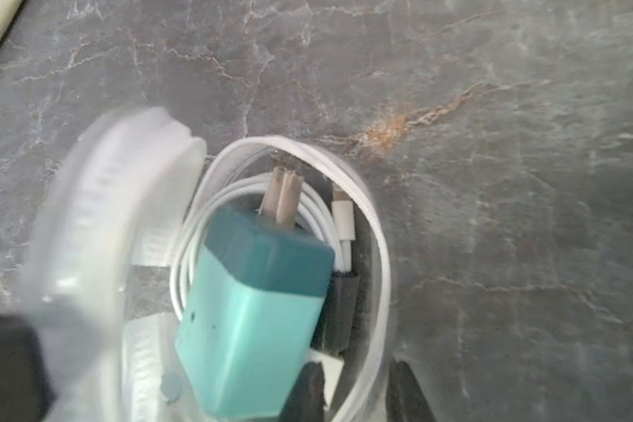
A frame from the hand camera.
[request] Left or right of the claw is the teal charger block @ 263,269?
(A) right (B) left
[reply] B
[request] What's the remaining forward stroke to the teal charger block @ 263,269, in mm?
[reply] 22 mm.
